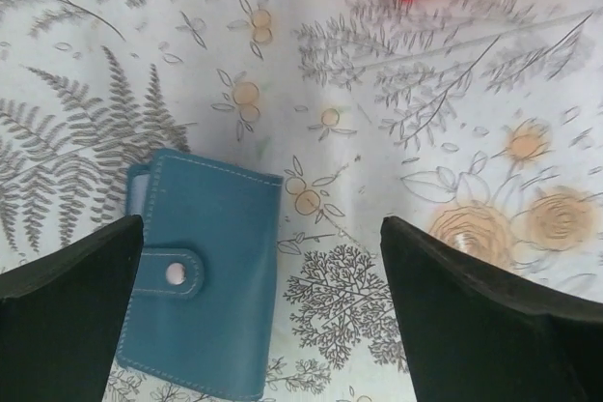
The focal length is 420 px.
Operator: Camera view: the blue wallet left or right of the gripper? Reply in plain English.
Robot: Relative to the end effector, the blue wallet falls on the left.
